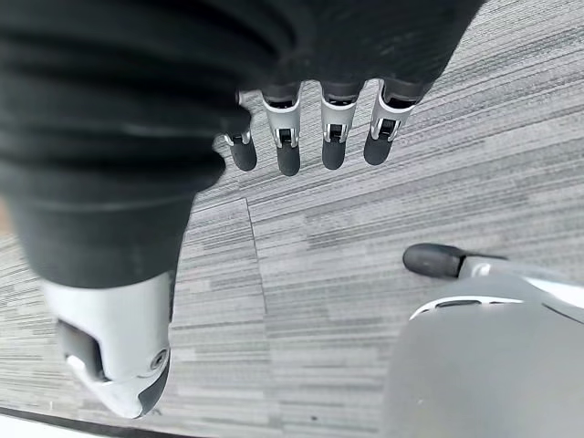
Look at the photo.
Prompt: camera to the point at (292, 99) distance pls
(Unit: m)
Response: I'd estimate 0.127 meters.

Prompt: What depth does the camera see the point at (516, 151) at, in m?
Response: Estimated at 0.497 meters.

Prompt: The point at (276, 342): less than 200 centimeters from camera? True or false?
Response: true

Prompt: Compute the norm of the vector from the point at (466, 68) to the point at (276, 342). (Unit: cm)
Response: Around 69.6 centimeters, point to point.

